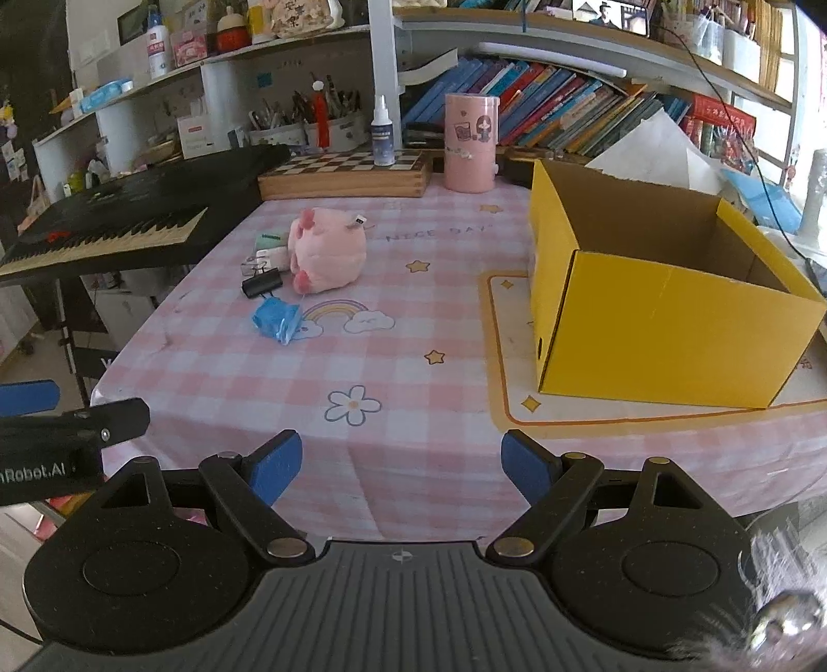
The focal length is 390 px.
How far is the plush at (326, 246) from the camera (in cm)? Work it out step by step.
Actual size: about 7.8 cm
Edge pixels: (326, 208), (326, 290)
Size in pixels = 290 - 208 = 82 px
Depth = focal length * actual size / size in pixels = 390 * 7.8 / 82 = 37.1 cm
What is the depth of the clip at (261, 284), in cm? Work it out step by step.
Actual size: about 4.4 cm
Edge pixels: (241, 291), (282, 278)
Size in pixels = sqrt((282 - 241)^2 + (291 - 278)^2) = 43 px
Depth = focal length * actual size / size in pixels = 390 * 4.4 / 43 = 39.9 cm
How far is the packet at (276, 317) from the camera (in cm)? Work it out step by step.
Actual size: about 3.3 cm
Edge pixels: (267, 336), (285, 302)
Size in pixels = sqrt((285 - 267)^2 + (336 - 302)^2) = 38 px
Depth = focal length * actual size / size in pixels = 390 * 3.3 / 38 = 33.9 cm
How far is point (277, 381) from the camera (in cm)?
28.8
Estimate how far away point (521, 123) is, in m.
0.654
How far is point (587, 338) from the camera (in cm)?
22.3
